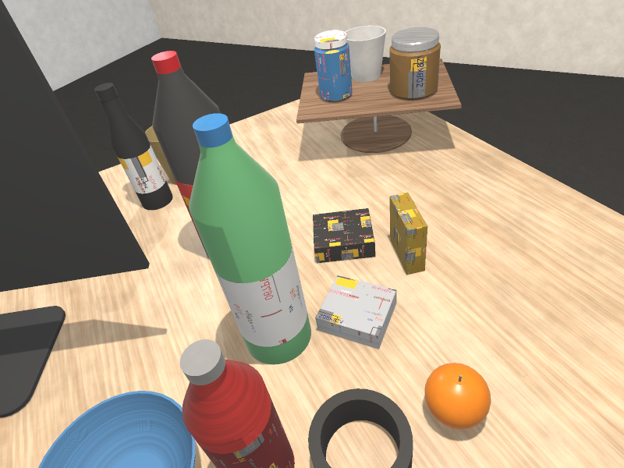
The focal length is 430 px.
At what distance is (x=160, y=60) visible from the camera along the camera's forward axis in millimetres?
496

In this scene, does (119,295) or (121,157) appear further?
(121,157)

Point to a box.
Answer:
[408, 233]

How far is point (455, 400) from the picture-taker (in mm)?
418

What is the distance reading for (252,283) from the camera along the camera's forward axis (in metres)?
0.43

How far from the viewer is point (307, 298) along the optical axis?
608 millimetres

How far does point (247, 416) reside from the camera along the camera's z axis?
0.33m

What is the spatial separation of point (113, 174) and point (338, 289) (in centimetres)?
62.6

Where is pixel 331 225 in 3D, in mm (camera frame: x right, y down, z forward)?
(31, -13, 666)

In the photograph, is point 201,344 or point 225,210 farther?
point 225,210

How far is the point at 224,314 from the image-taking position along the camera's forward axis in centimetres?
60.6

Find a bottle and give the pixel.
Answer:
[249,244]

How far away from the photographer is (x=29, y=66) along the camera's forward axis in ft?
1.11

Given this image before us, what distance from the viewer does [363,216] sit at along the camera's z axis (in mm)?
673

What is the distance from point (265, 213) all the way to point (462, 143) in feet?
1.92

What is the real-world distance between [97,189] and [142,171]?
0.36 m

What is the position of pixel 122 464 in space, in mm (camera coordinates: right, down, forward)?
(-206, 251, 466)

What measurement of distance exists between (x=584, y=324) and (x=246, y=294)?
0.41 m
